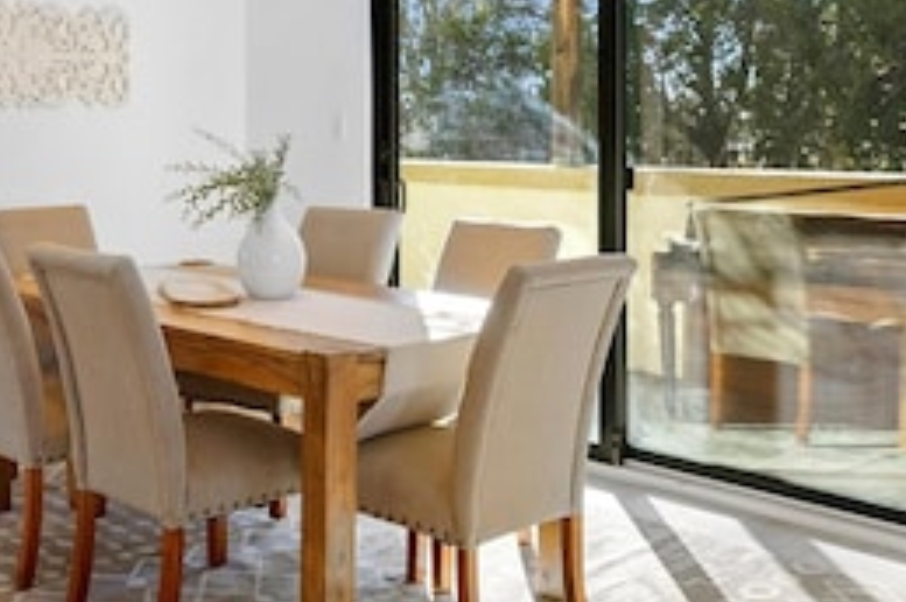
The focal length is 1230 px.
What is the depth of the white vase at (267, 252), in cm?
348.8
